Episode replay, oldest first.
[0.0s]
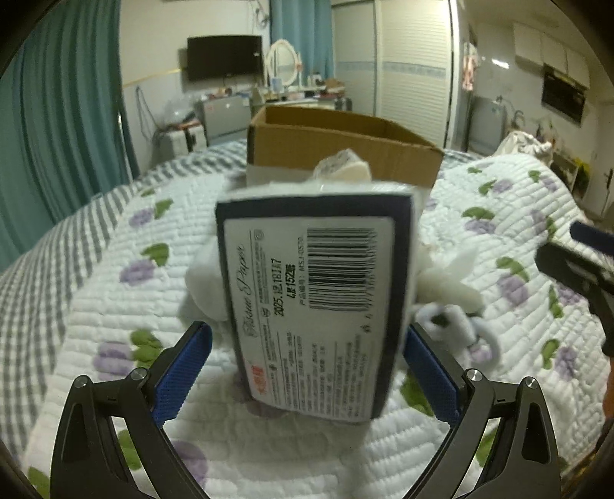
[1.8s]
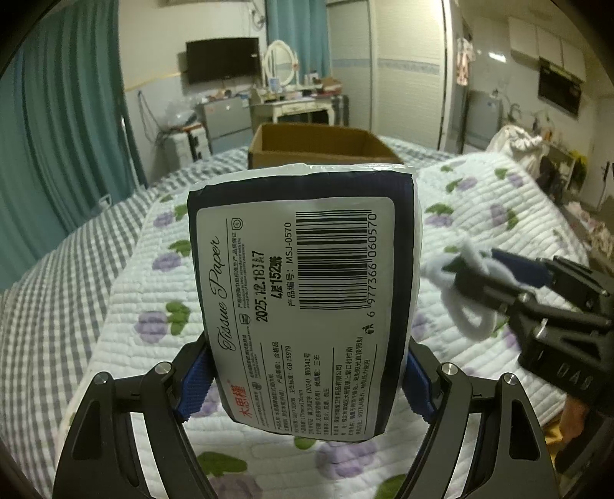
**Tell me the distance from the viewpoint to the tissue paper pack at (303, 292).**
7.1 cm

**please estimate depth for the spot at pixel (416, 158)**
52.5 cm

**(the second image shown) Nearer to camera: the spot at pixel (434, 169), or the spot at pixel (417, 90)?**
The spot at pixel (434, 169)

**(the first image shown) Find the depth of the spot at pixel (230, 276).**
9.9 cm

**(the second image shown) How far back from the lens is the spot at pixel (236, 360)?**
8.1 cm

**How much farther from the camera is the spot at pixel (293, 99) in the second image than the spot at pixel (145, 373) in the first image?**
179.6 cm

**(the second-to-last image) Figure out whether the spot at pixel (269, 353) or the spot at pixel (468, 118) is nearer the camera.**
The spot at pixel (269, 353)

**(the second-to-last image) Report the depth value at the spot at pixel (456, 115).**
156.2 cm

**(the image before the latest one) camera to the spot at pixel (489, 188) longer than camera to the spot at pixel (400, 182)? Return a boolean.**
True

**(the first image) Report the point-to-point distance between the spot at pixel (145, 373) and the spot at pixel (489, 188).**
44.5 cm

